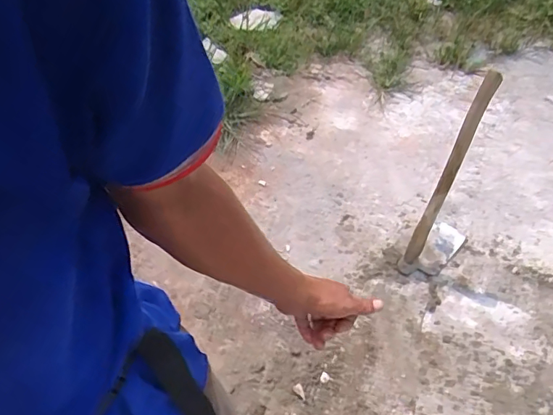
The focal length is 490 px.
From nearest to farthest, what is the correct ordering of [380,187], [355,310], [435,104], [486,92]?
[355,310] → [486,92] → [380,187] → [435,104]

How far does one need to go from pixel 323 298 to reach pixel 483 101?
776mm

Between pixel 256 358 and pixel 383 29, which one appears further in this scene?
pixel 383 29

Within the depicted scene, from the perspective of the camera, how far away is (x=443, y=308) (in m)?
1.547

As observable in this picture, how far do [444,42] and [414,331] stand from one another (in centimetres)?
154.4

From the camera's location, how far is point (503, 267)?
1.656 metres

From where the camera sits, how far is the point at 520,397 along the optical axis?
53.72 inches

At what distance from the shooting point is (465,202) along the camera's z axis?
71.53 inches

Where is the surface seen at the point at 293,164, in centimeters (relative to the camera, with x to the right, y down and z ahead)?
(6.6, -16.8, 192.4)

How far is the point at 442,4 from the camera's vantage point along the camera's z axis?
99.68 inches

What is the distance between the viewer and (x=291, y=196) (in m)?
1.791

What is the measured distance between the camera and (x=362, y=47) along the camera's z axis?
7.486 ft

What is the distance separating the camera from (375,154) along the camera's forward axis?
1955mm

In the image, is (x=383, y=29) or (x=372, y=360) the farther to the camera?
(x=383, y=29)

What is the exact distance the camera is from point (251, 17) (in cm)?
229.3

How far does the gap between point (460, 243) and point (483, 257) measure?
0.090 m

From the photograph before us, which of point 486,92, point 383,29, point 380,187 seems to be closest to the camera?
point 486,92

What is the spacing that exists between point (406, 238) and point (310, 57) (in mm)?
994

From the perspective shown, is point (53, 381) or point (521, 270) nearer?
point (53, 381)

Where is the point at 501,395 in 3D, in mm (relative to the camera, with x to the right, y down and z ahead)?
(637, 532, 1370)

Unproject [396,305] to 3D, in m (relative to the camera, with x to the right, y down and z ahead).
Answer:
(0.379, 0.311, 1.550)

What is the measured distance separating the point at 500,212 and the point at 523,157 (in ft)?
1.014

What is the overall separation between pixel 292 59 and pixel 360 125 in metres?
0.441
